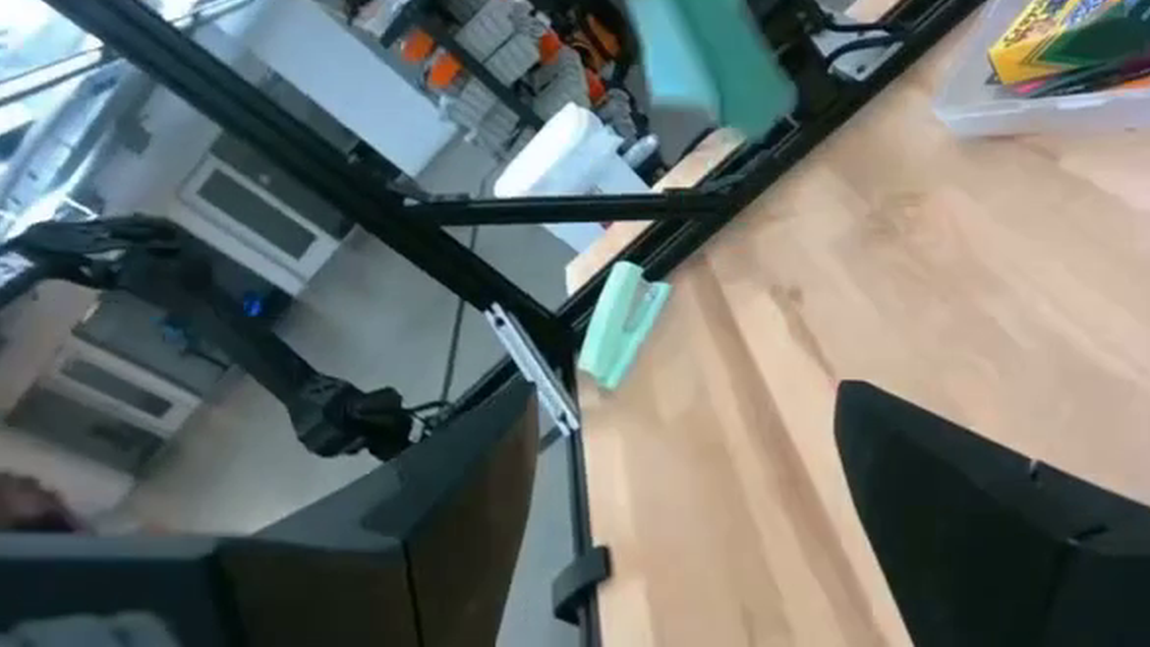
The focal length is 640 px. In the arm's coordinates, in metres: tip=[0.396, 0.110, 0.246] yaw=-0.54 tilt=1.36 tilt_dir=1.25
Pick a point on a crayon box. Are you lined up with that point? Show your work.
Crayon box: pixel (1093, 10)
Where the gripper would land if it went straight down: below the picture
Error right in the picture: about 0.181 m
Error up in the picture: about 0.336 m
Picture right, in the arm's axes = (cos(yaw), sin(yaw)) = (cos(-0.54), sin(-0.54)) = (0.858, -0.514)
Picture up, in the arm's axes = (-sin(yaw), cos(yaw)) = (0.514, 0.858)
Move = error right * picture right + error up * picture up = 0.181 * (0.858, -0.514) + 0.336 * (0.514, 0.858) = (0.328, 0.195) m
Target = tip + move = (0.396, 0.110) + (0.328, 0.195) = (0.724, 0.305) m
Length of the move = sqrt(0.328^2 + 0.195^2) = 0.382 m
Lined up (within 0.02 m)? 0.382 >= 0.02, so no
